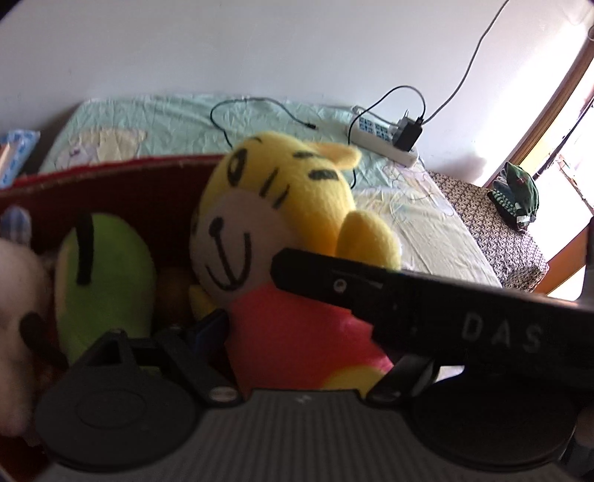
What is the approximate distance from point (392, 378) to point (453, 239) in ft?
1.533

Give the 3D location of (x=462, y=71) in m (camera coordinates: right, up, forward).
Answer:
(0.474, 0.533, 0.616)

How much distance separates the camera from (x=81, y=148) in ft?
0.972

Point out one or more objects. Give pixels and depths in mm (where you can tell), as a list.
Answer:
- white plush [14, 296]
- yellow tiger plush [281, 222]: 129 mm
- green plush [108, 274]: 118 mm

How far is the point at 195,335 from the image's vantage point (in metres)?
0.103

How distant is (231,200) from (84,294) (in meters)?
0.095

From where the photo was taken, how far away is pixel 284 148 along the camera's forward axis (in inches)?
5.56

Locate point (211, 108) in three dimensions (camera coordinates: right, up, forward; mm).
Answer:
(-182, 265, 459)

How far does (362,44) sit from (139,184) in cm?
58.9

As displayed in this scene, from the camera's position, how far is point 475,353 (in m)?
0.049

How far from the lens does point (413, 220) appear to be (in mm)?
448

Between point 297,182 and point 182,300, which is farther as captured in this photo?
point 182,300

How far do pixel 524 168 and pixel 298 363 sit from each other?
1.606m

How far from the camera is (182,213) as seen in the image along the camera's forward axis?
19.7 cm

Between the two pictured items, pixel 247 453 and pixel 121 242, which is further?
pixel 121 242

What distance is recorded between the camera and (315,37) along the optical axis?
45.7 centimetres

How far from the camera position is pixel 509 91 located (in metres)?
0.720

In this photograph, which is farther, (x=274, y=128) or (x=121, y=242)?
(x=274, y=128)
